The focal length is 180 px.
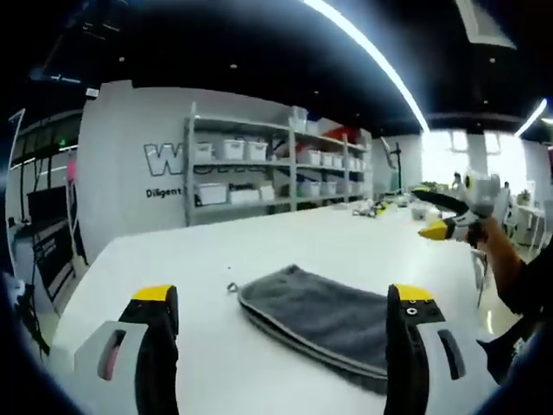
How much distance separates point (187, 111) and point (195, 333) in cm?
286.9

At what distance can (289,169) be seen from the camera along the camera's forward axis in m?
3.443

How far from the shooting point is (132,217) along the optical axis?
6.150ft

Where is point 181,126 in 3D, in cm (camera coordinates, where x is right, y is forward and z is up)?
(-142.7, 221.7, 116.6)

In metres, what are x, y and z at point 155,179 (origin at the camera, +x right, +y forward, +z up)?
(-1.693, 2.077, 0.374)

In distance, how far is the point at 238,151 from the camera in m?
2.145

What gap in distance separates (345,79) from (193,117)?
8.302ft

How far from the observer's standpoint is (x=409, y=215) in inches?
42.48

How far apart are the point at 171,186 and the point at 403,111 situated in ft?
16.868

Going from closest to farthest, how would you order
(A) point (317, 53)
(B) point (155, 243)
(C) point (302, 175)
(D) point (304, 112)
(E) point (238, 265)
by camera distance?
(E) point (238, 265)
(B) point (155, 243)
(A) point (317, 53)
(D) point (304, 112)
(C) point (302, 175)

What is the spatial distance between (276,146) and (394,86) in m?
2.704

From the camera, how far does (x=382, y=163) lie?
494.6cm

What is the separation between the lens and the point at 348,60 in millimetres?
1958

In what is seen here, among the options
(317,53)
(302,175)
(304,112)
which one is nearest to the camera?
(317,53)

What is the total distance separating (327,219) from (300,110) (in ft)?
7.945

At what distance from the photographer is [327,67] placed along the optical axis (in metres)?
2.176

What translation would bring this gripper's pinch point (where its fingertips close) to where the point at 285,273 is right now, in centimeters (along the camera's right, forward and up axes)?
(1.5, 25.9, -9.5)

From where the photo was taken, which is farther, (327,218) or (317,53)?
(317,53)

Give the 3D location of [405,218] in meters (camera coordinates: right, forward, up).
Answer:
(0.828, 1.002, -0.076)

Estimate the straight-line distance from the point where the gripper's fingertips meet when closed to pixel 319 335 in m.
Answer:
0.159

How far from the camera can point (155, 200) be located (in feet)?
6.858

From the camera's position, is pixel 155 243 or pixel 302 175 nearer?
pixel 155 243

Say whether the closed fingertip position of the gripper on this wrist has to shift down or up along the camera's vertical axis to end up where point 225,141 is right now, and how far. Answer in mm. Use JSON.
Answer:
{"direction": "up", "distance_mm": 822}

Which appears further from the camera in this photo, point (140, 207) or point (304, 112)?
point (304, 112)

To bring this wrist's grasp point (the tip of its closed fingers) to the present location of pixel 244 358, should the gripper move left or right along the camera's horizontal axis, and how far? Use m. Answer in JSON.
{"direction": "left", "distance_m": 0.046}

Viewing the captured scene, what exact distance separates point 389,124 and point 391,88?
1.883m

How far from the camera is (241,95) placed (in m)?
2.740
